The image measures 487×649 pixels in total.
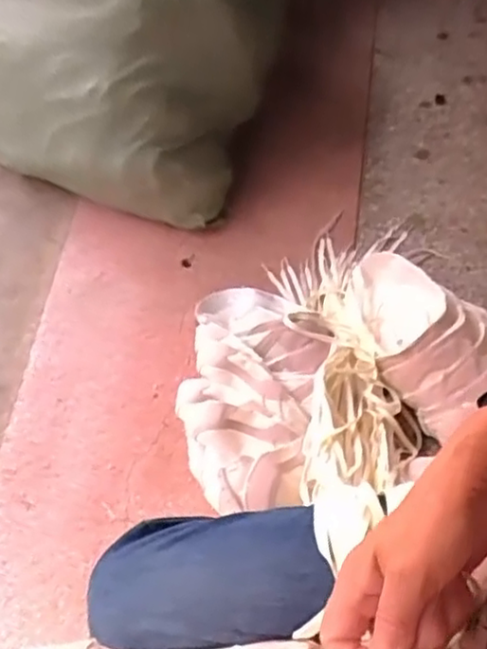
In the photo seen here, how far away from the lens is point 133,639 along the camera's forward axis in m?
0.45

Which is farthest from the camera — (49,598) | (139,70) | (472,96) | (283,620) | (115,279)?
(472,96)

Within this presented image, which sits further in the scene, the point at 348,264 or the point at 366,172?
the point at 366,172

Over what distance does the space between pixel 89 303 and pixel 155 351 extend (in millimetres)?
169

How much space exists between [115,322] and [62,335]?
88 millimetres

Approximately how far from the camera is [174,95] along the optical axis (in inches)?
43.81

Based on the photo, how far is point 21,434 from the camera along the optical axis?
104.5 cm

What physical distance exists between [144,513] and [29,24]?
72.9cm

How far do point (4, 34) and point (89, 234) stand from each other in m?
0.33

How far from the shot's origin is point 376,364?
940 mm

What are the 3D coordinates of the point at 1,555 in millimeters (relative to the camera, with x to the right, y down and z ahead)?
(-337, 326, 929)

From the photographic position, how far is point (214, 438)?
837mm

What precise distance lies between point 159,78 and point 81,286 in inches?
14.44

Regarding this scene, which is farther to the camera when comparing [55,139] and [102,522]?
[55,139]

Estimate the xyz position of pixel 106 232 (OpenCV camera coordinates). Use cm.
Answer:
(-24.4, -16.0, 126.9)

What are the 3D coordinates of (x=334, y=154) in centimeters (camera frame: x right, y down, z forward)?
(17.7, -31.5, 129.9)

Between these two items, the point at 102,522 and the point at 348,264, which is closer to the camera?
the point at 102,522

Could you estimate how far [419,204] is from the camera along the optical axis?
3.992ft

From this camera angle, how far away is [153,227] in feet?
4.10

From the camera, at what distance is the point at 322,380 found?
86.9 cm

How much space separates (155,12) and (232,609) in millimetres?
893

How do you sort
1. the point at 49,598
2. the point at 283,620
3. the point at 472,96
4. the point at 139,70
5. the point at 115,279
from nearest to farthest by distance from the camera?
the point at 283,620 < the point at 49,598 < the point at 139,70 < the point at 115,279 < the point at 472,96

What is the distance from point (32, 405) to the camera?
1071 mm
